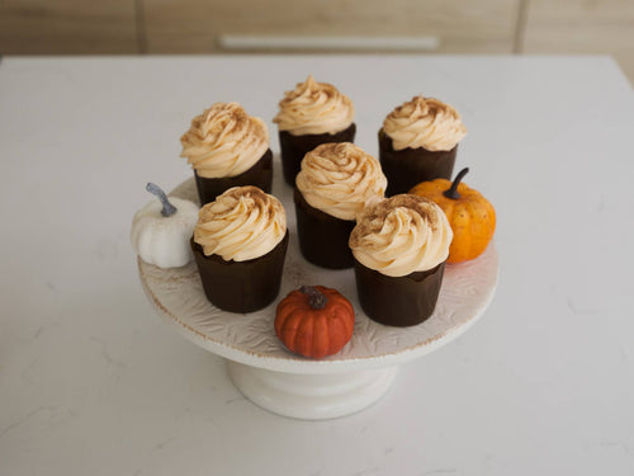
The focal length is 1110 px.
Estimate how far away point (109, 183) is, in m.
1.021
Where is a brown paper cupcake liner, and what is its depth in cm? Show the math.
Position in the image: (241, 278)
Edge pixels: (202, 281), (280, 276)
Size in pixels = sqrt((280 - 202)**2 + (281 - 276)**2) = 78 px
True size ~ 5.1 cm
Depth = focal length * true size / size in pixels = 1110 * 5.1 / 78 = 72.6 cm
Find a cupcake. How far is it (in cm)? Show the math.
Position in the image: (400, 259)
Edge pixels: (392, 325), (407, 194)
Size in pixels = sqrt((407 - 392)**2 + (325 - 194)**2) = 132 px
True size ~ 8.4 cm
Depth = focal length * true size / size in pixels = 1110 * 8.4 / 132 = 70.6 cm
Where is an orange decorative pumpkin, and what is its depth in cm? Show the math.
Position in the image: (462, 215)
Edge pixels: (440, 179), (482, 251)
Size in pixels = sqrt((482 - 440)**2 + (251 - 179)**2) = 83 px
True size ~ 5.8 cm
Depth = focal length * true size / size in pixels = 1110 * 5.8 / 83 = 77.6 cm
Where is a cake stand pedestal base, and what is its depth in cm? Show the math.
Position in the image: (311, 390)
Edge pixels: (236, 386), (386, 391)
Size in pixels = sqrt((386 - 236)**2 + (391 - 386)**2) = 150 px
True size ~ 10.7 cm
Depth = focal length * true size / size in pixels = 1110 * 10.7 / 150 = 79.2 cm
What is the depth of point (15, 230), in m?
0.952
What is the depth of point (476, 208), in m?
0.773
